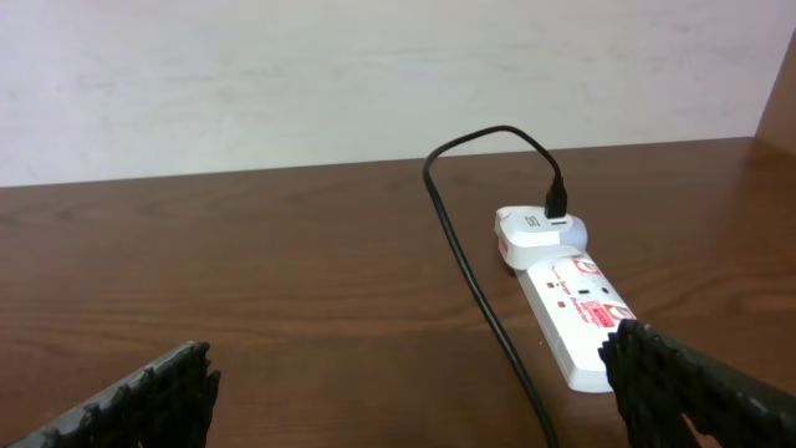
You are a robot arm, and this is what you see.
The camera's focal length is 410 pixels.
Question: how far is the white adapter away from the gripper tips
Use cm. Number only.
Answer: 25.0

